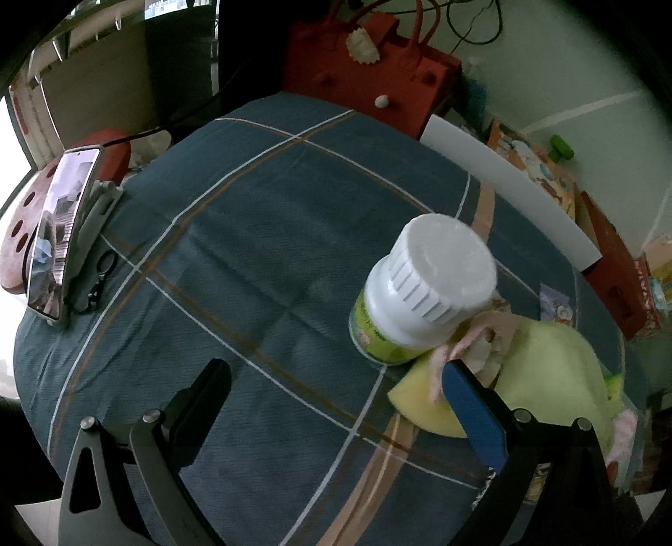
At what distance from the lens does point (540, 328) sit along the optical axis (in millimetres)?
125

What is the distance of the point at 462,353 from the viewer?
117 millimetres

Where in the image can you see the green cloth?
[555,370]

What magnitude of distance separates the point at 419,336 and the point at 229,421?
0.125 metres

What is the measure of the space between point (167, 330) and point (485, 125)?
2.290ft

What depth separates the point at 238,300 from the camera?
17.2 centimetres

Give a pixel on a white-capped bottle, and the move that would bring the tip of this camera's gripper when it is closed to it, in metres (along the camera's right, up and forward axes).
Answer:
[420,290], offset (0.033, 0.034, -0.035)

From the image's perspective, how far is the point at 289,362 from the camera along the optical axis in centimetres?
16.3

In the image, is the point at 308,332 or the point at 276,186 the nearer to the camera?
the point at 308,332

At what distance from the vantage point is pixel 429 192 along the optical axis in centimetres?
25.9

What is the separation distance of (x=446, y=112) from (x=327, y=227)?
0.349 metres

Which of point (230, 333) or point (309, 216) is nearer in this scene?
point (230, 333)

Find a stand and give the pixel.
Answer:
(96, 218)

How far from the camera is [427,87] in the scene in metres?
0.276

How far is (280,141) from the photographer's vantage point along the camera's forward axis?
0.247 metres

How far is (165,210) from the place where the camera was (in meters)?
0.185

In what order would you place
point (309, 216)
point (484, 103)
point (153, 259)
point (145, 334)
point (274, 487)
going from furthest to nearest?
point (484, 103) → point (309, 216) → point (153, 259) → point (145, 334) → point (274, 487)

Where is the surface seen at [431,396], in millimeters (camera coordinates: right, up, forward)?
(57, -63, 135)

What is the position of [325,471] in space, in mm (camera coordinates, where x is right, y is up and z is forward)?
(-6, -116, 135)

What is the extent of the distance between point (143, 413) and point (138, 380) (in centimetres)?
2.3
